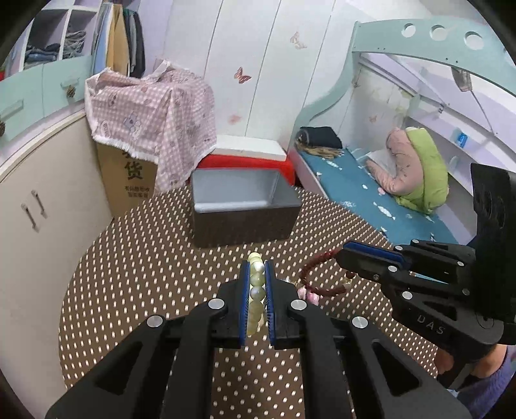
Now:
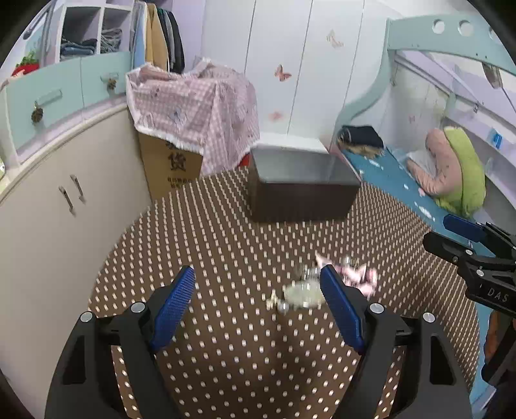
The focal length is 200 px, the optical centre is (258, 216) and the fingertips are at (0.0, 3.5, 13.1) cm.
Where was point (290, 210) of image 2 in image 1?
[232, 233]
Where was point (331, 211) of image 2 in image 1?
[273, 232]
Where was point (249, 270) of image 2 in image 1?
[190, 297]
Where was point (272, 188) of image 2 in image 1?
[207, 216]
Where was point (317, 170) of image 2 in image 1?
[260, 190]
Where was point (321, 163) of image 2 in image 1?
[265, 182]
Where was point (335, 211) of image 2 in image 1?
[277, 232]
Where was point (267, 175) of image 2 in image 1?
[203, 203]
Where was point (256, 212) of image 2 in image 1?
[196, 238]
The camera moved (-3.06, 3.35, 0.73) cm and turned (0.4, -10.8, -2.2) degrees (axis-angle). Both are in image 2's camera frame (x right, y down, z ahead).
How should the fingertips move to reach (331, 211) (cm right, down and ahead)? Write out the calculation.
Match in image 1: (273, 232)
Lens distortion: small
Corrected for the turn = (273, 232) rotated by (-0.4, 10.8, 2.2) degrees = (311, 235)
Parallax in y = 235 - 211 = 24 px
Pixels from centre = 235 - 216 = 19 px
Depth = (focal length * move down - pixels from centre * move ahead) / parallax = (200 * 3.35 - 19 * 0.73) / 24 = (670 - 13.87) / 24 = 656.13 / 24 = 27.3 cm
Right of the camera ~ 10.4 cm
Down from the camera ~ -0.6 cm
From the fingertips = (right, down, depth) - fingertips = (10.4, -0.6, 27.3) - (0.0, 3.5, 13.1) = (10.4, -4.1, 14.2) cm
If I closed now, would that point be between the fingertips? no
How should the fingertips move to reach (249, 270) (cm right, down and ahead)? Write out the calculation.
Match in image 1: (190, 297)
Lens distortion: too large to triangulate
Depth by eye ~ 21.5 cm
Right of the camera ~ -1.1 cm
Down from the camera ~ 6.0 cm
From the fingertips = (right, down, depth) - fingertips = (-1.1, 6.0, 21.5) - (0.0, 3.5, 13.1) = (-1.1, 2.5, 8.4) cm
If I closed now, would that point be between the fingertips? no
